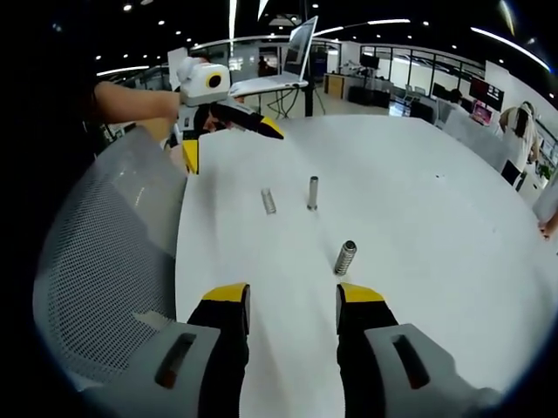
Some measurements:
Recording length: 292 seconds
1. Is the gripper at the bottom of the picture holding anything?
No, its jaws are open and empty.
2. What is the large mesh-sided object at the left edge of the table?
A grey mesh bin or basket
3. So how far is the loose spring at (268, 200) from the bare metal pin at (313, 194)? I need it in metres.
0.078m
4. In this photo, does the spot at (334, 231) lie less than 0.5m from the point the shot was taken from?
yes
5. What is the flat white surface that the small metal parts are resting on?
A white table
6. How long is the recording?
292 seconds
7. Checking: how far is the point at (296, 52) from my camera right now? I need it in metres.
0.502m
